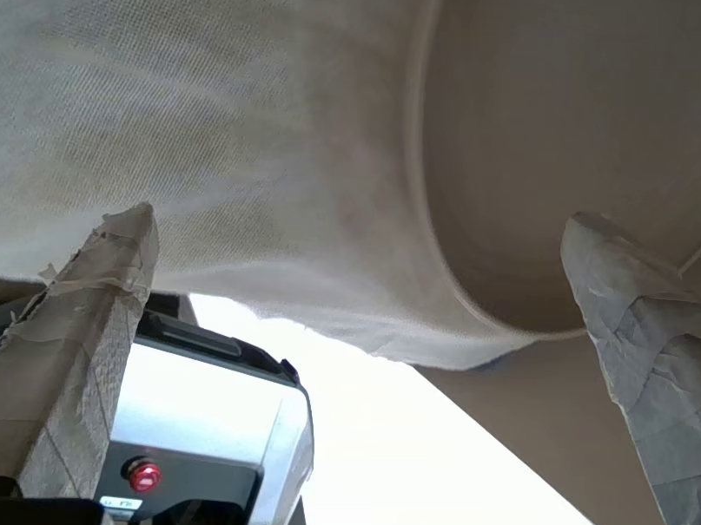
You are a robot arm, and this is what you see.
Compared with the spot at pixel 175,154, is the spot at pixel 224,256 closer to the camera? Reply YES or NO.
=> NO
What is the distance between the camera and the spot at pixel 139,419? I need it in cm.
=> 45.3 cm
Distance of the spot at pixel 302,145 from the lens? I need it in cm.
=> 15.7 cm
